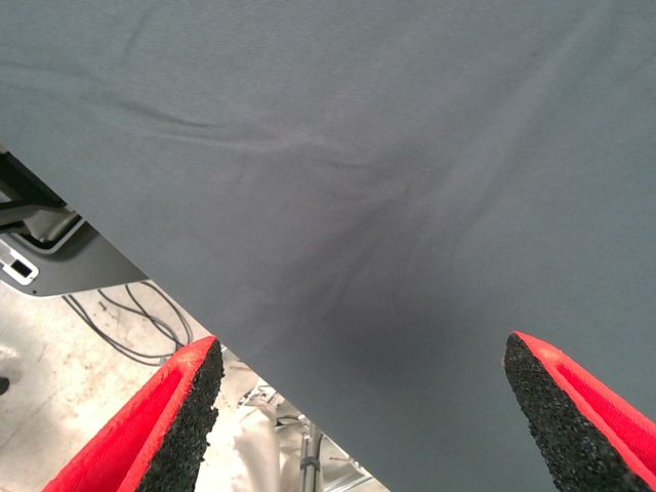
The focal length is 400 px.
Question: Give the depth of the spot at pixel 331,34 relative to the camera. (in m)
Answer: 0.181 m

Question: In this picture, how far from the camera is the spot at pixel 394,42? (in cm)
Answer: 18.2 cm

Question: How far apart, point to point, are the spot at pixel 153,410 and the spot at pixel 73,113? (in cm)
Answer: 18.2 cm

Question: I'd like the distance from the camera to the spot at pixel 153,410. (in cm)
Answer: 7.4 cm

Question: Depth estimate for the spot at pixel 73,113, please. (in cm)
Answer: 19.4 cm

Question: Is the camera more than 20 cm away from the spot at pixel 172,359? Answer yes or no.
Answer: no

